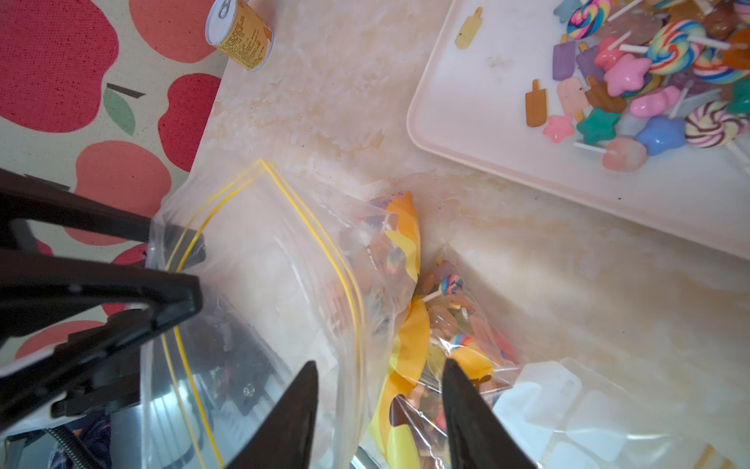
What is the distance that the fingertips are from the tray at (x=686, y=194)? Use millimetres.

227 mm.

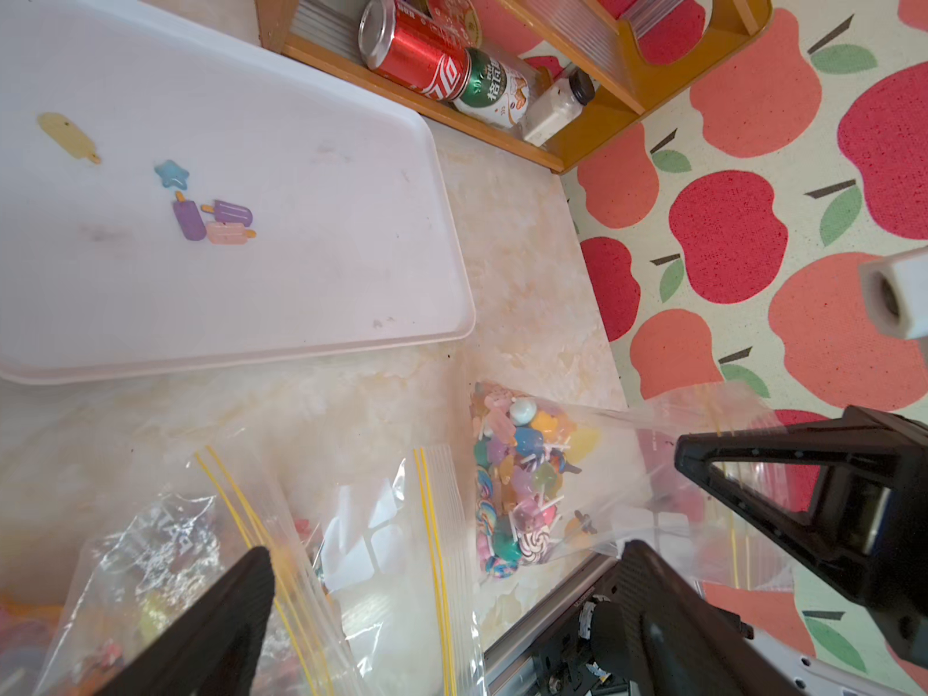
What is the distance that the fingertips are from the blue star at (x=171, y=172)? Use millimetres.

324 mm.

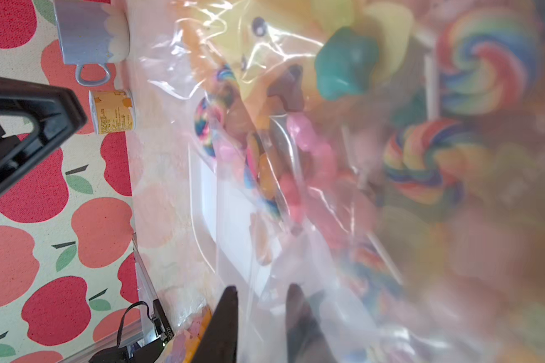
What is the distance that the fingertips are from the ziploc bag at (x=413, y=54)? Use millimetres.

93 mm.

